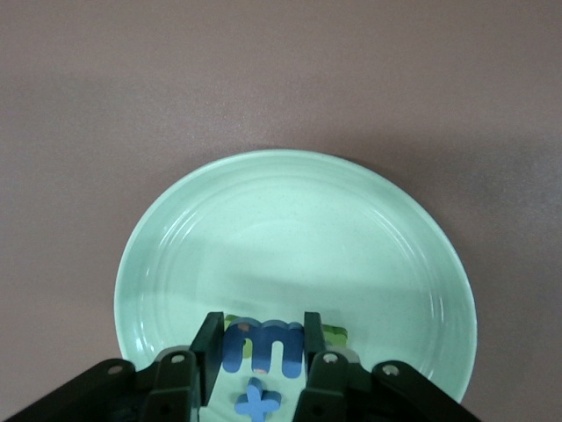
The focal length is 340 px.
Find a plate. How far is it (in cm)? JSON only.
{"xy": [262, 236], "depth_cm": 20.1}
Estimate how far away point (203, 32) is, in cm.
19.1
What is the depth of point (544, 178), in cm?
17.7
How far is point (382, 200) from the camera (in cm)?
17.3
